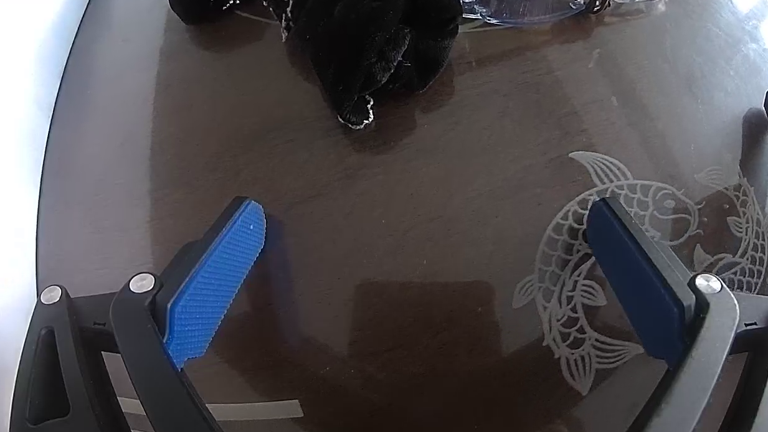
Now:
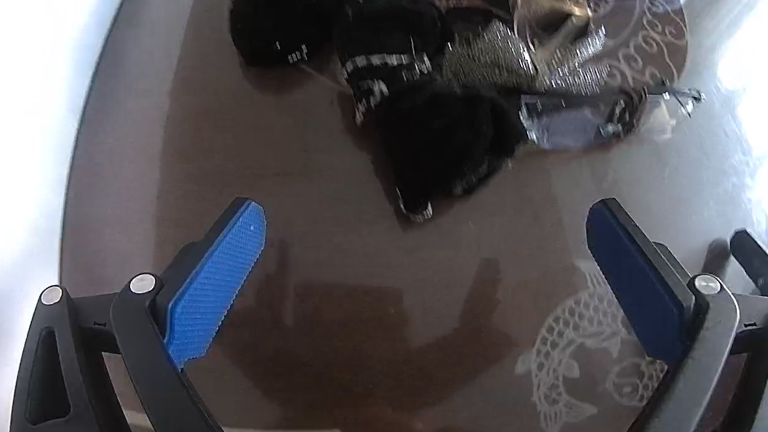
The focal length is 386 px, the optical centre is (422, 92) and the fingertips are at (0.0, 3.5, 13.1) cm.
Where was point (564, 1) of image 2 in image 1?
out of view
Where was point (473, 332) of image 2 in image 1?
[448, 258]
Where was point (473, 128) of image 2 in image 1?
out of view
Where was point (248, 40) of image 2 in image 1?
[183, 2]
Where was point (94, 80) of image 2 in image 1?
[63, 82]
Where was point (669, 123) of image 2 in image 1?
out of view
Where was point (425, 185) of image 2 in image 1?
[342, 77]
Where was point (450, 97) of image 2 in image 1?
out of view
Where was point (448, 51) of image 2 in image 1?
out of view
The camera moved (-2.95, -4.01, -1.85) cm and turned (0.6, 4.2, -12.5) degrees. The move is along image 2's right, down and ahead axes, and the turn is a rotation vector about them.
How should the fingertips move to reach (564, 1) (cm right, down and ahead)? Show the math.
Same point in image 1: out of view, so can't triangulate
Estimated depth ~ 15.8 cm
Right of the camera ~ 6.2 cm
Down from the camera ~ -4.0 cm
Offset = (right, down, depth) - fingertips = (6.2, -4.0, 15.8) - (0.0, 3.5, 13.1) = (6.2, -7.5, 2.7) cm
Between the fingers? no
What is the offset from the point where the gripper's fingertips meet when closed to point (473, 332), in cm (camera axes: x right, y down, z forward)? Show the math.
Same point in image 1: (448, 258)
Lens distortion: too large to triangulate
Estimated depth ~ 12.3 cm
Right of the camera ~ 1.9 cm
Down from the camera ~ 8.9 cm
Offset = (right, down, depth) - fingertips = (1.9, 8.9, 12.3) - (0.0, 3.5, 13.1) = (1.9, 5.4, -0.8) cm
Between the fingers? no
